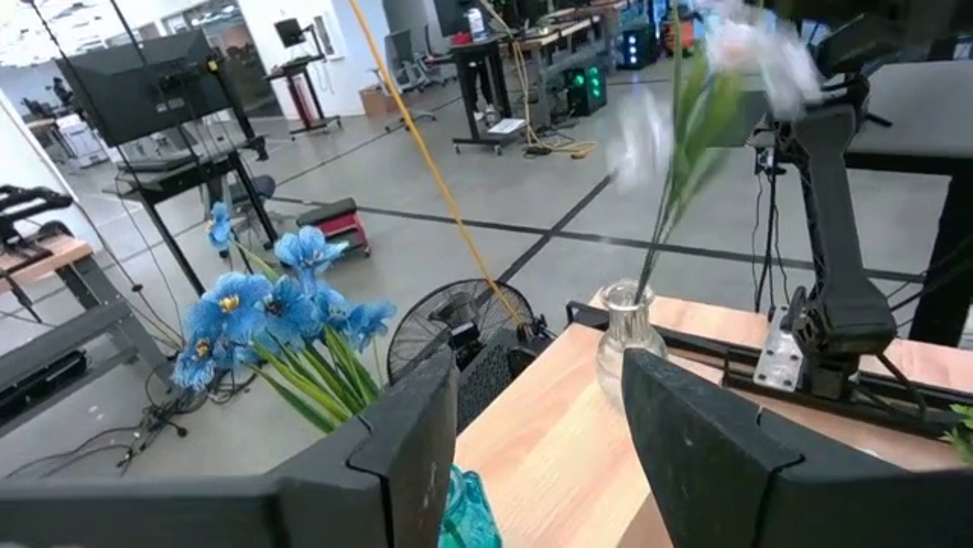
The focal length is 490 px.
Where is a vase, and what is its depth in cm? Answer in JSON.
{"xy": [630, 334], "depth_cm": 47.4}
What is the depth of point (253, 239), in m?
3.245
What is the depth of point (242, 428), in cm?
208.2
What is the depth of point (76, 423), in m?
2.327
